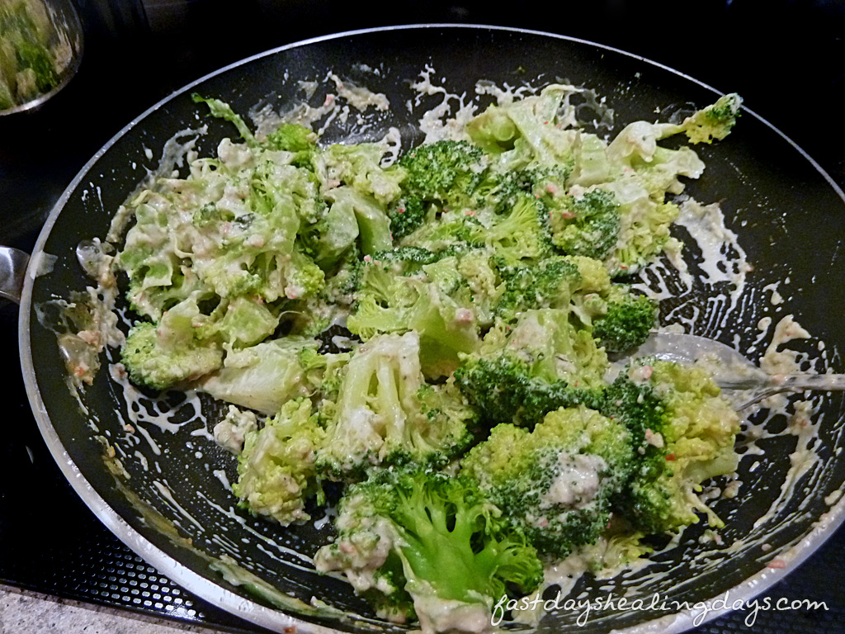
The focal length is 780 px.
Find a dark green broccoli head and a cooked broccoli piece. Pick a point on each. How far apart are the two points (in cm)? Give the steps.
Dark green broccoli head: at (431, 541), depth ≈ 21.7 cm
Cooked broccoli piece: at (671, 442), depth ≈ 23.8 cm
Difference across the image ≈ 7.7 cm
Depth difference = 23.8 − 21.7 = 2.1 cm
Straight-line distance = √(difference across the image² + depth difference²) = √(7.7² + 2.1²) = 8.0 cm
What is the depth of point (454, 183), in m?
0.31
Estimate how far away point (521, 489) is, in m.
0.23
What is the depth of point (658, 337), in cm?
28.8
